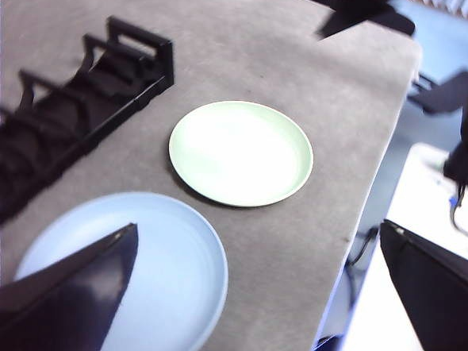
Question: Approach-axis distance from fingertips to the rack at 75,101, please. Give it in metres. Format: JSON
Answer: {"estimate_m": 0.332}

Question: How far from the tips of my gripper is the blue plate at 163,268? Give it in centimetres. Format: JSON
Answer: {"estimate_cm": 29.1}

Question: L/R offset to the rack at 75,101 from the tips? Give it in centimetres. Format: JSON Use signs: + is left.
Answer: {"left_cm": 22.9}

